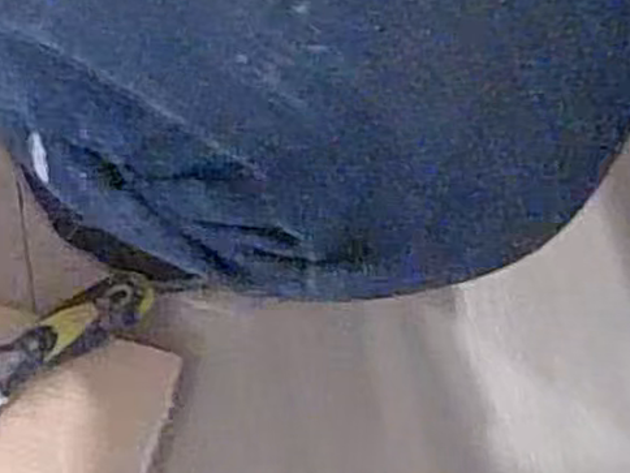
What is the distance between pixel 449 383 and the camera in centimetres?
56.5

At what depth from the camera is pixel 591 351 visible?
57.5cm

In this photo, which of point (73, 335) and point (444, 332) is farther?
point (444, 332)

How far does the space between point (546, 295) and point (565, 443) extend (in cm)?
8.8

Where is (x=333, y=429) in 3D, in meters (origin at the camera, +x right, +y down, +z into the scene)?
(0.010, 0.113, 0.548)

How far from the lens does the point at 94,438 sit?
0.512 m

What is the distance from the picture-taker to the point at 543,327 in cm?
57.7

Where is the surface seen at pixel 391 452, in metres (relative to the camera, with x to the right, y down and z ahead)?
(0.044, 0.126, 0.550)

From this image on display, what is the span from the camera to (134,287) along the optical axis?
52.0 centimetres

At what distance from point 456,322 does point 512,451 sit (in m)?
0.081

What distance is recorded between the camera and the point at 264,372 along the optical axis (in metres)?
0.549

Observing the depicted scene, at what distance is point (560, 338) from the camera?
1.891 feet

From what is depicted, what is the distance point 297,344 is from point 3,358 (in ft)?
0.563

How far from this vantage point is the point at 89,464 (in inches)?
20.02

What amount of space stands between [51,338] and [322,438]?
0.168 metres

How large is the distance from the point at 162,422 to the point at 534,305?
238mm

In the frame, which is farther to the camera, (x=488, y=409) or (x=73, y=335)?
(x=488, y=409)

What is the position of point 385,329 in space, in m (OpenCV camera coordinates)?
(0.043, 0.056, 0.570)

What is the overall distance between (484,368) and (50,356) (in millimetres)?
259

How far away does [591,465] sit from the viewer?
1.822 ft
